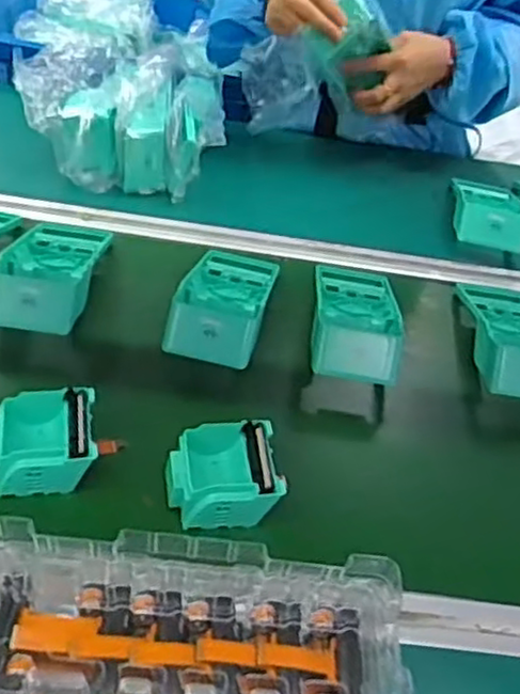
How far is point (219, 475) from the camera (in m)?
0.546
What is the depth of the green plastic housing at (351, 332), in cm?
74.7
